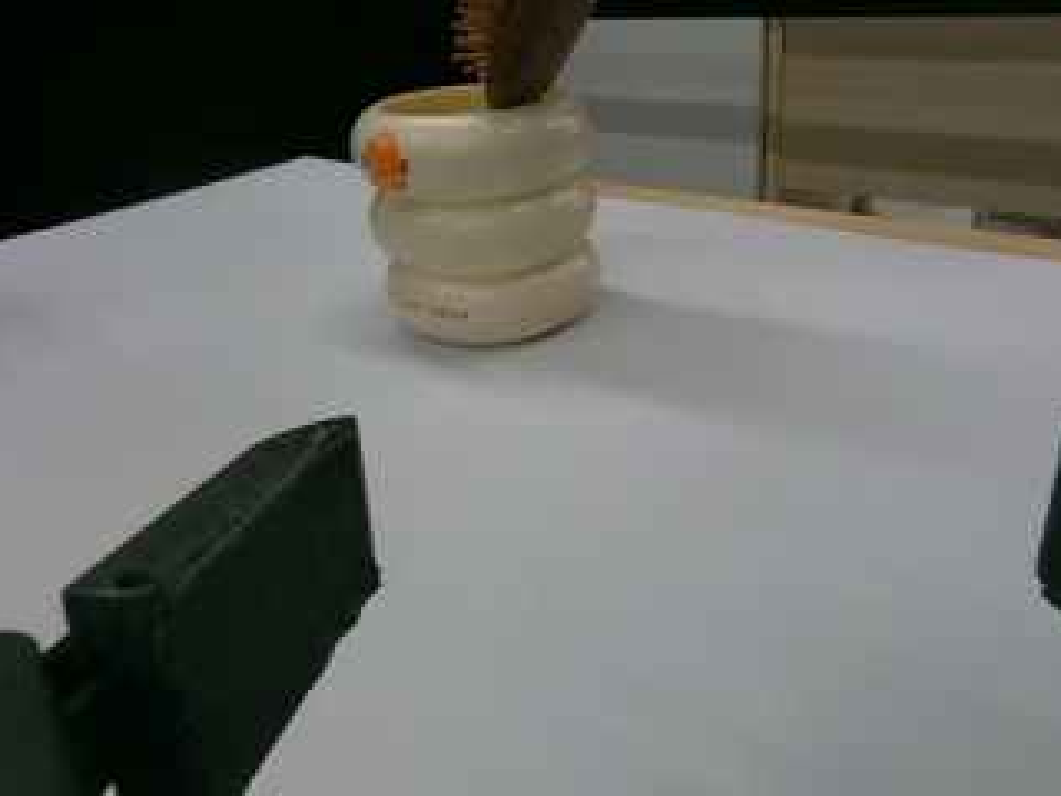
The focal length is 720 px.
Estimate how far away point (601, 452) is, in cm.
25.3
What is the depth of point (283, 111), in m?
1.474
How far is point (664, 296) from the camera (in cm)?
36.2
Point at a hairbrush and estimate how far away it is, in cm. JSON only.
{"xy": [515, 34], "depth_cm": 26.1}
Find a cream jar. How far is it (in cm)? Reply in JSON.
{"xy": [482, 217], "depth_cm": 29.3}
